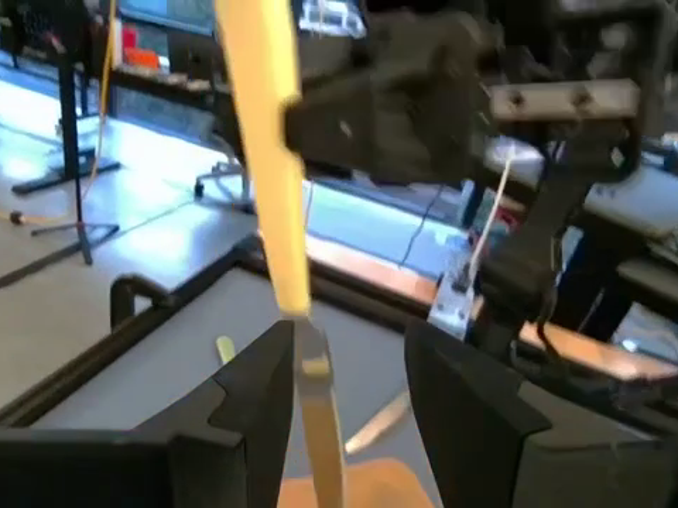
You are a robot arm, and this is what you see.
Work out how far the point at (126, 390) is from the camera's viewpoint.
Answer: 42.3 centimeters.
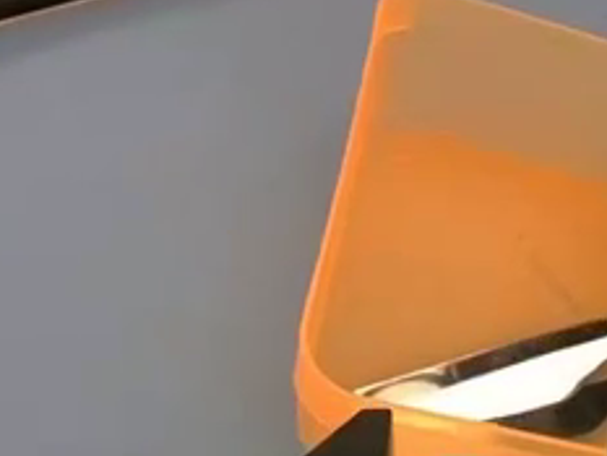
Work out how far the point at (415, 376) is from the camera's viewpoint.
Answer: 29.9 centimeters.
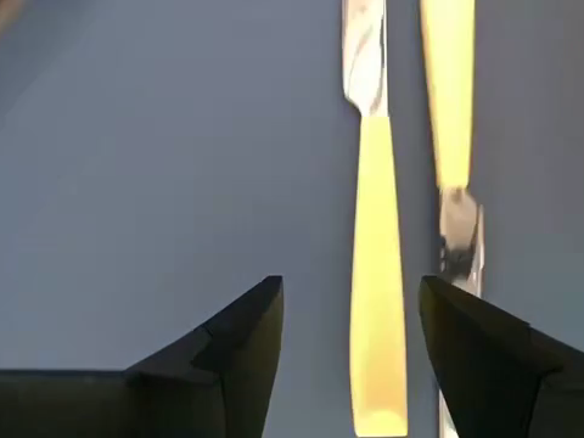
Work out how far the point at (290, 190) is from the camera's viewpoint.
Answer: 14.9 centimeters.
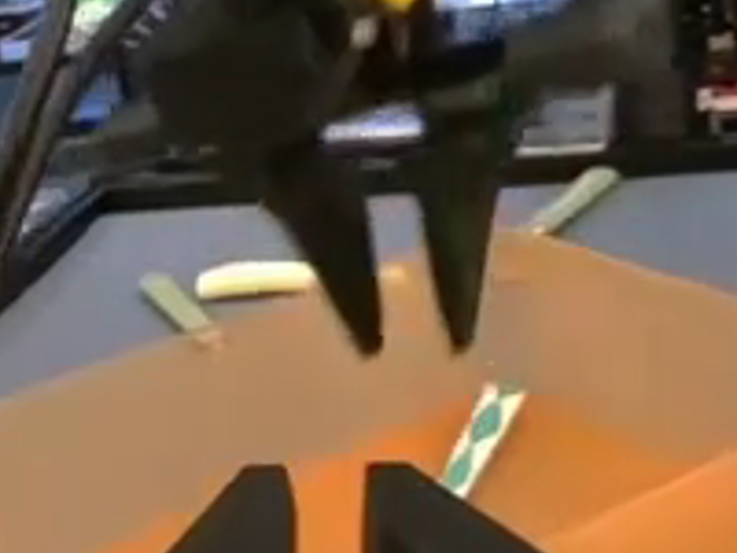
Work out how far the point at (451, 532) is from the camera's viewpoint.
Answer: 9.0 centimeters.
